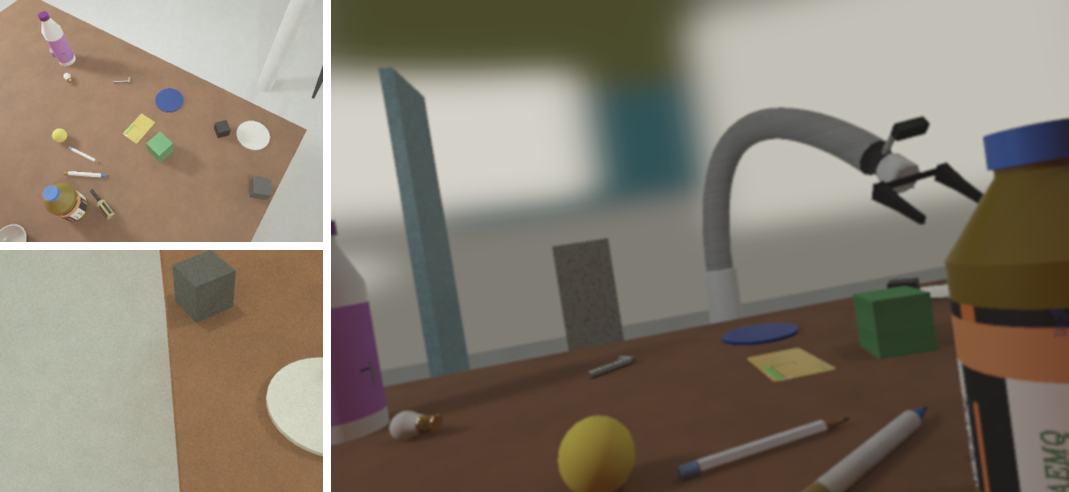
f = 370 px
Query: Do you think the point at (92, 438) or the point at (188, 329) is closer to the camera?
Result: Of the point at (92, 438) and the point at (188, 329), the one in front from the camera's view is the point at (188, 329).
Query: Where along the depth axis is the cube at (204, 285), counting from the camera? (in metres)
Result: The cube at (204, 285) lies at roughly 0.32 metres from the camera.
Query: I'm wondering how far the point at (188, 329) is from the point at (88, 298). (in metres)
Result: The estimated distance from the point at (188, 329) to the point at (88, 298) is 1.22 metres.
Query: Is it the point at (15, 261) or the point at (14, 312) that's farther from the camera?
Result: Measured from the camera, the farther of the point at (15, 261) and the point at (14, 312) is the point at (15, 261).
Query: The point at (88, 298) is further than the point at (291, 301) by how much? (in metres)
Result: The extra depth of the point at (88, 298) over the point at (291, 301) is 1.13 metres.
Query: depth from camera for the point at (92, 314)
(in metres)
Result: The distance from the camera to the point at (92, 314) is 1.42 metres.
